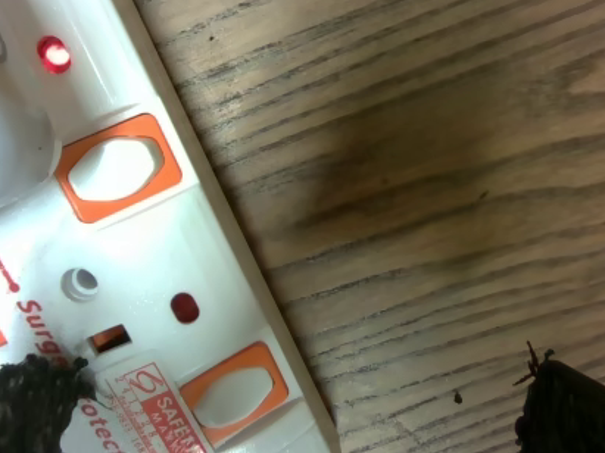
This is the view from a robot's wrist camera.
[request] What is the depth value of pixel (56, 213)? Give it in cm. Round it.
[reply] 9 cm
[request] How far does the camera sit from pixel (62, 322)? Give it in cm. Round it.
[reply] 10 cm
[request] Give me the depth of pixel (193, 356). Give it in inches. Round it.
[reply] 4 in
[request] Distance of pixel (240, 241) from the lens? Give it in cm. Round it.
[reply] 11 cm
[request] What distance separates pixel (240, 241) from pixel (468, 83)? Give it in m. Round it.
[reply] 0.07 m
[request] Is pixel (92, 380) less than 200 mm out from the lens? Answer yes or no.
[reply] Yes
